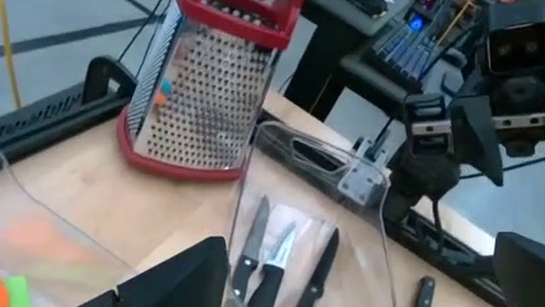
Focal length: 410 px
### To shift a zoomed-in viewing window from the red-topped metal box grater @ (x=186, y=121) over to the knife @ (x=313, y=288), would the window move right or left?
Options: left | right
right

### After rotating this photo by 360 degrees, is the red-topped metal box grater @ (x=186, y=121) to the right or left of the knife @ (x=313, y=288)?
Options: left | right
left

### Is the blade @ (x=255, y=237) inside a full-height crop that spans from the image's left edge to the gripper?
Options: yes | no
yes

